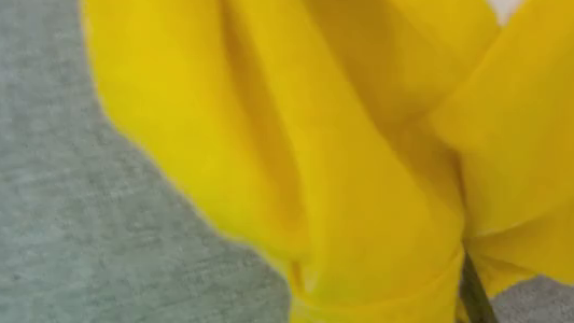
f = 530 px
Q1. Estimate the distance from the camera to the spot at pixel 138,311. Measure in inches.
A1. 3.9 inches from the camera.

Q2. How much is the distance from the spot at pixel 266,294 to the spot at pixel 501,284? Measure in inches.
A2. Estimated: 1.7 inches.

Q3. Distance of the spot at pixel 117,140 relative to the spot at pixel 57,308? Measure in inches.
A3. Around 1.1 inches.

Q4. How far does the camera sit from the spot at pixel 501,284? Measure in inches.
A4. 3.7 inches, roughly.

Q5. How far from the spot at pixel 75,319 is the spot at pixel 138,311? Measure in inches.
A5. 0.4 inches

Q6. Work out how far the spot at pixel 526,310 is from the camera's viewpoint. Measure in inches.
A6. 3.9 inches from the camera.

